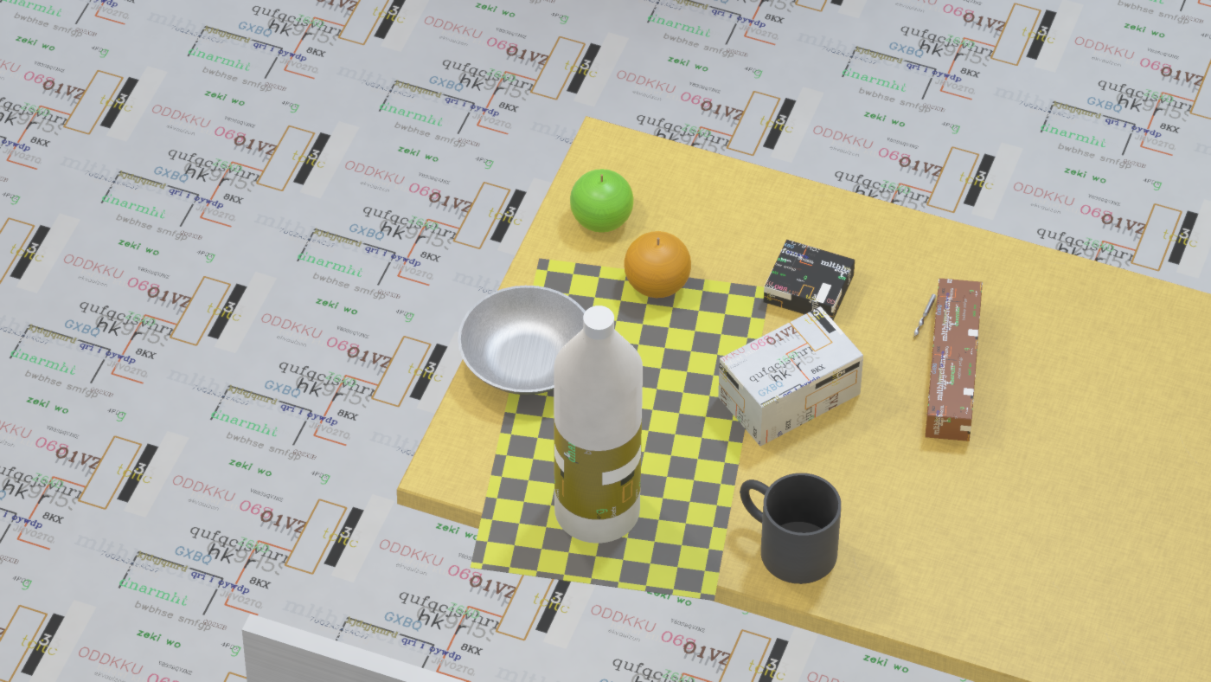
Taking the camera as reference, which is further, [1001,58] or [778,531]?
[1001,58]

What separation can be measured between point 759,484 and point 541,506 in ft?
0.769

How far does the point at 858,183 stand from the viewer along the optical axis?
236.34 inches

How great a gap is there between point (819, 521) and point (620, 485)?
219 mm

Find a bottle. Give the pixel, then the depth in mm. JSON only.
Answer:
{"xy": [598, 431], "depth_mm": 4431}

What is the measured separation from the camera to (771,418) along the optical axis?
4629 mm

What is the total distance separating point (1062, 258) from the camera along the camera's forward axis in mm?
4820

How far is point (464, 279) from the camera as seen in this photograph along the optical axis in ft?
19.336

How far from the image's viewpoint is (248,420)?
18.845ft

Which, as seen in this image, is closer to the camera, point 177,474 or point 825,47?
point 177,474

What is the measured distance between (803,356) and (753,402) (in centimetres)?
7.6

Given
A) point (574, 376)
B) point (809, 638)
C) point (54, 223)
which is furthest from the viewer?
point (54, 223)

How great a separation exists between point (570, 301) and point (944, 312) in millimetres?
395

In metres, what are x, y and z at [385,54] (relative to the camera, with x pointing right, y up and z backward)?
(-0.302, 0.394, -6.145)

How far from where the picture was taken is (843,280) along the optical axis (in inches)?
187.45

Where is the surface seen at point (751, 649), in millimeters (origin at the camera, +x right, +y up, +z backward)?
(180, -381, -5524)

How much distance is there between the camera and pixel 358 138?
6.047 m

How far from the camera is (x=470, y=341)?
4.717 metres
